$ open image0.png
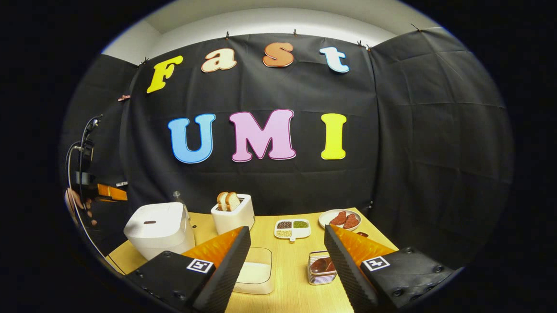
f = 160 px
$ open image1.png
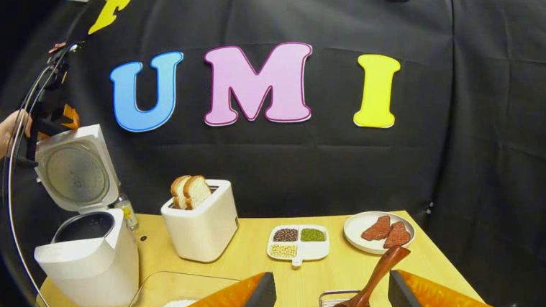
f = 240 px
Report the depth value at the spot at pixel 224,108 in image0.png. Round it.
Roughly 79 cm
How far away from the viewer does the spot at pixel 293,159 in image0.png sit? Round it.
Roughly 87 cm
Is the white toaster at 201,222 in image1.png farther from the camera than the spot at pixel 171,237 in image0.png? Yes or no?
Yes
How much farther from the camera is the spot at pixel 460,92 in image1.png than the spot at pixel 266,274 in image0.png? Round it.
36 cm
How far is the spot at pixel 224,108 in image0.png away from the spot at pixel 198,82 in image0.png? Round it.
Roughly 29 cm
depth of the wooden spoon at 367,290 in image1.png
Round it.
Roughly 25 cm
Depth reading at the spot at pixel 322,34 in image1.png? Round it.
Roughly 71 cm
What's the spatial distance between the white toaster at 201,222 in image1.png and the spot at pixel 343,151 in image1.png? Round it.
Roughly 55 cm
